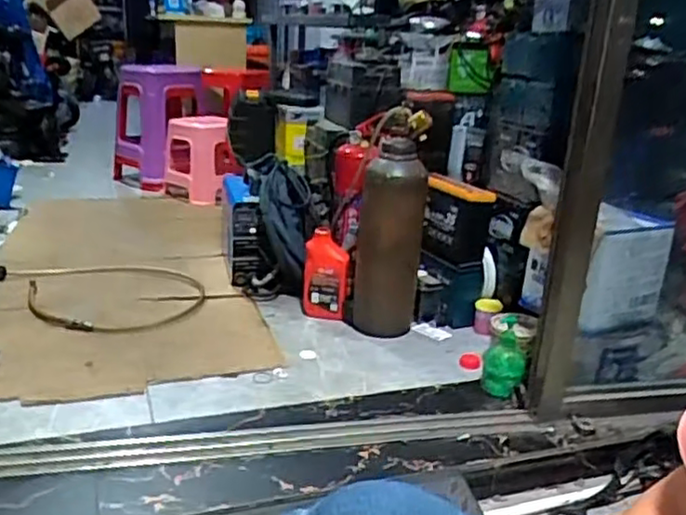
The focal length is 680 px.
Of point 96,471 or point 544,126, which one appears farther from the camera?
point 544,126

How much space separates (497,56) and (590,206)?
4.847 ft

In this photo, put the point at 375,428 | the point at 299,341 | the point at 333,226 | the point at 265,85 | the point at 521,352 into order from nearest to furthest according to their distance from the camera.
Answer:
the point at 375,428 → the point at 521,352 → the point at 299,341 → the point at 333,226 → the point at 265,85

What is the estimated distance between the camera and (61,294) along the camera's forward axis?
172.9 centimetres

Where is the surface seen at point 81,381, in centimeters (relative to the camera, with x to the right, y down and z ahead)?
(-54.1, 25.7, 138.0)

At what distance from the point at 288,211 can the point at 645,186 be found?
2.969ft

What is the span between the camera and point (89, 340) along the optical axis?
4.938 feet

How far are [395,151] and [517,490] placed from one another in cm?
76.8

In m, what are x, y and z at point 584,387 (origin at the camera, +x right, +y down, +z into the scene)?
(0.482, 0.259, 1.357)

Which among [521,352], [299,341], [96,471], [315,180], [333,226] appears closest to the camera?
[96,471]

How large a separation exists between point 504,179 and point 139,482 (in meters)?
1.141

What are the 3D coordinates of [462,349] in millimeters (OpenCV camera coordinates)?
(282, 219, 1601)

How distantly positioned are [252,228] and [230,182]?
0.295 meters

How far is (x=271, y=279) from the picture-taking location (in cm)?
182.6

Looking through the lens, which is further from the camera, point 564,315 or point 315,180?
point 315,180

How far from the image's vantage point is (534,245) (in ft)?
4.647

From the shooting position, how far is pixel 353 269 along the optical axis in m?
1.719

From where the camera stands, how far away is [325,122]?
2375mm

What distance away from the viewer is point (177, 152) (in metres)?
2.776

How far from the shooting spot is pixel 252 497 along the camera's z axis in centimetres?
103.9

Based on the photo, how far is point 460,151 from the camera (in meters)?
2.260

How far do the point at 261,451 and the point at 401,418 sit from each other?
0.289 metres

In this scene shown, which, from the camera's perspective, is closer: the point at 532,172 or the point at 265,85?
the point at 532,172
